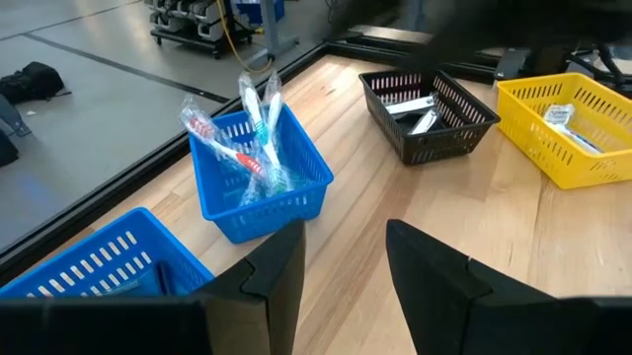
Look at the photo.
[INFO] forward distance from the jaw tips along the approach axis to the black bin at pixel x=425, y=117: 32 cm
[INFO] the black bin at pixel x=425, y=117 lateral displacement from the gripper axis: right by 13 cm
